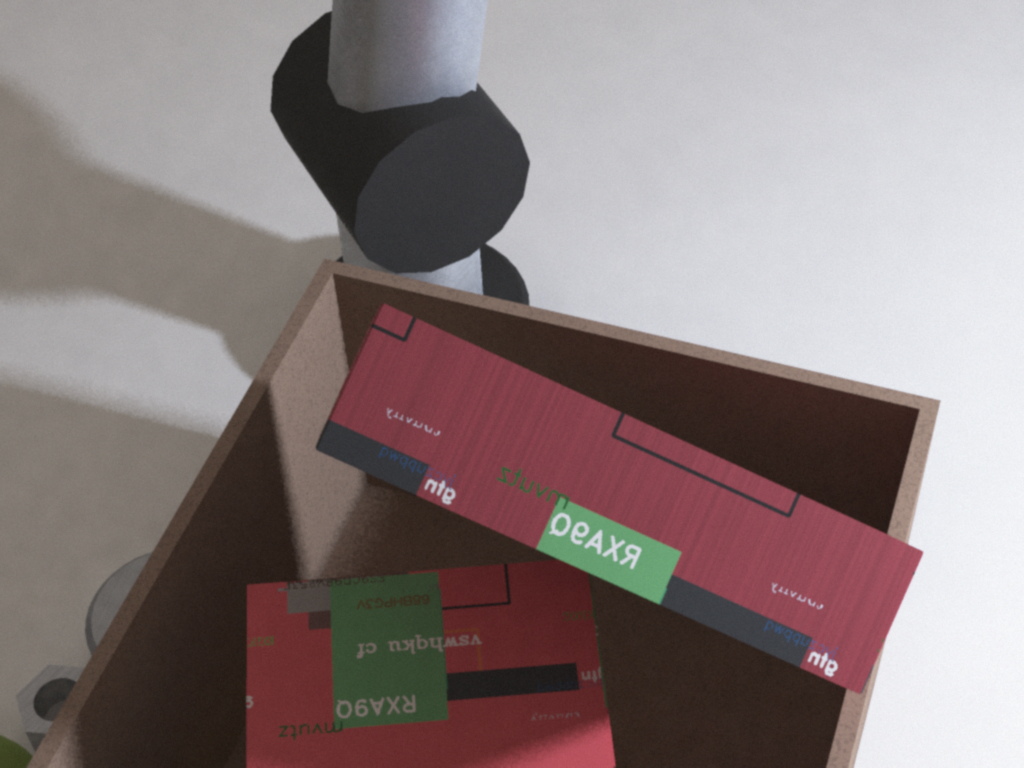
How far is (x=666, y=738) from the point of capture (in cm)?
86.4

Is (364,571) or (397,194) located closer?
(397,194)

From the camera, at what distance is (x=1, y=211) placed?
1.136 metres

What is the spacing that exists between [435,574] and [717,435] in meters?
0.176

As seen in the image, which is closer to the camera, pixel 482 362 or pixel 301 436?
pixel 482 362

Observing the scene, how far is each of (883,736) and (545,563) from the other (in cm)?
23.1

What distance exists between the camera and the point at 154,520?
0.967 m

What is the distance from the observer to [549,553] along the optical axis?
1.987ft

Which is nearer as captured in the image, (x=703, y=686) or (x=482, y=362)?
(x=482, y=362)

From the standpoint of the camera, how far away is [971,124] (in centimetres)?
115.4

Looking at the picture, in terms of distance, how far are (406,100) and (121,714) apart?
0.325 metres

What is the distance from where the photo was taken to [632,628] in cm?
90.6

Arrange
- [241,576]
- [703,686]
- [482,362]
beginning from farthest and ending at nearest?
1. [703,686]
2. [241,576]
3. [482,362]

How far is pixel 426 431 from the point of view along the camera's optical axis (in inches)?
23.68

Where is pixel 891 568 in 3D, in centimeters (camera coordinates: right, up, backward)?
(13.4, -6.5, -61.8)

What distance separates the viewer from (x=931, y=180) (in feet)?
3.677

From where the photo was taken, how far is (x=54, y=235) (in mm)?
1119

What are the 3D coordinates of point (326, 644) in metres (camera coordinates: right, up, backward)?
(-0.076, -0.107, -0.718)

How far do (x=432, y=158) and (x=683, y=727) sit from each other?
308mm

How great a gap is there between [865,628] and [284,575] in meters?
0.357

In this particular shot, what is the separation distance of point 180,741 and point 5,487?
25.1 centimetres

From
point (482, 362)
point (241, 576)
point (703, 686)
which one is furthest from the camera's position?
point (703, 686)

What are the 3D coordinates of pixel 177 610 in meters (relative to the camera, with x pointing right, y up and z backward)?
(-0.146, -0.099, -0.763)
